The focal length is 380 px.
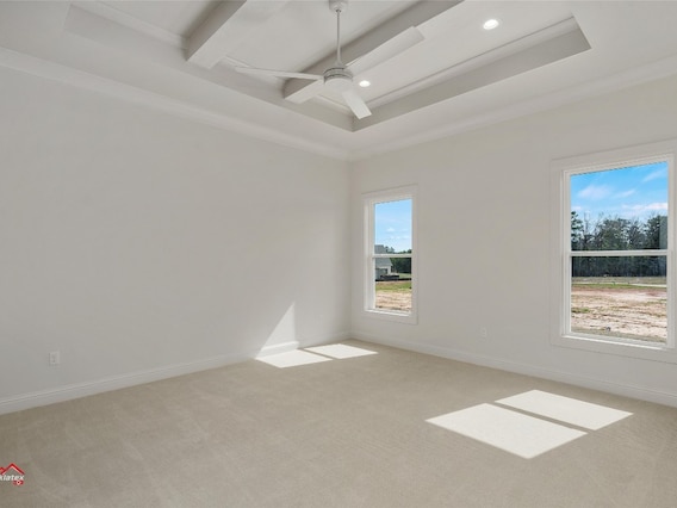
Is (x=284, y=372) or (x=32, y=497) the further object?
(x=284, y=372)

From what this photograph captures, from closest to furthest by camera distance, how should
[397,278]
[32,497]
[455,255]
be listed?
[32,497]
[455,255]
[397,278]

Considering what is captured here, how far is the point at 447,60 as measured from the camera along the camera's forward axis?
140 inches

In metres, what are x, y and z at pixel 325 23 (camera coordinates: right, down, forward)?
(-0.10, -1.85, 3.05)

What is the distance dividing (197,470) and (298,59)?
3387mm

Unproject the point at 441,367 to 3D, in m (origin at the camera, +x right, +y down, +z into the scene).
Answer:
(1.16, 1.28, 4.27)

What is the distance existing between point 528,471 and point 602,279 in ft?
7.56

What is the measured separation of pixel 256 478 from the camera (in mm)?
2149

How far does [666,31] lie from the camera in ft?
9.01

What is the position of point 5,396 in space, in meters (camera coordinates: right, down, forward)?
(-2.65, 1.13, 3.06)

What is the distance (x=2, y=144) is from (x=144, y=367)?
227 centimetres

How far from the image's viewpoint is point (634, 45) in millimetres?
2927

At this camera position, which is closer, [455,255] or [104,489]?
[104,489]

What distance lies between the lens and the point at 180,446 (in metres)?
2.52

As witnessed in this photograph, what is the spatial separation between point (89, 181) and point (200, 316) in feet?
5.62

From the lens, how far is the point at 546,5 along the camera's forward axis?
109 inches

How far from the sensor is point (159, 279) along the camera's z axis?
3938mm

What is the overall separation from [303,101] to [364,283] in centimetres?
273

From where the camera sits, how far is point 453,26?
2838 mm

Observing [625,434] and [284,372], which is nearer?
[625,434]

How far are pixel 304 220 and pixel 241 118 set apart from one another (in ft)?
5.08

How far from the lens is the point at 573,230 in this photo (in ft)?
12.6

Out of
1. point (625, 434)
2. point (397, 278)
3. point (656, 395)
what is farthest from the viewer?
point (397, 278)
